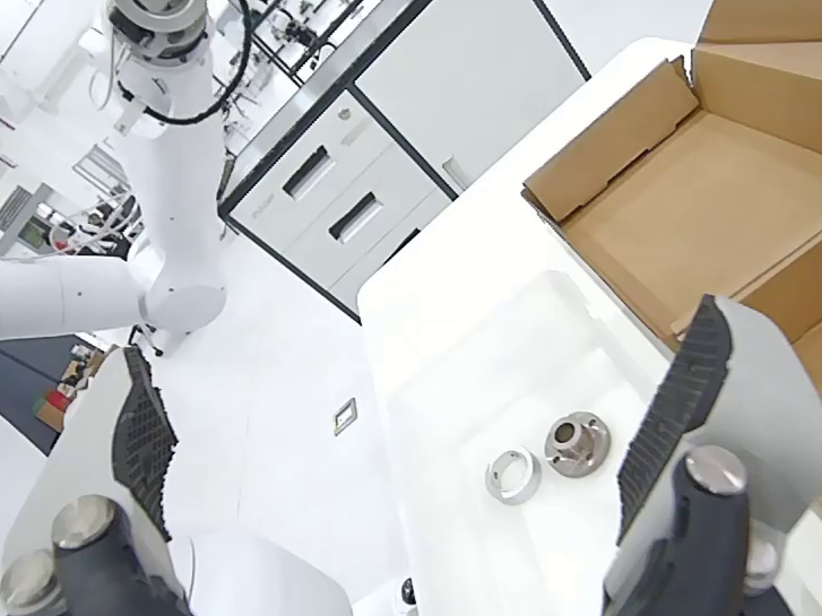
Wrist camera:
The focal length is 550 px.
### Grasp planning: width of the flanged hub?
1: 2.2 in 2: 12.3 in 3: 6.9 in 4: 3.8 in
1

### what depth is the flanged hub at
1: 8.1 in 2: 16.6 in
2

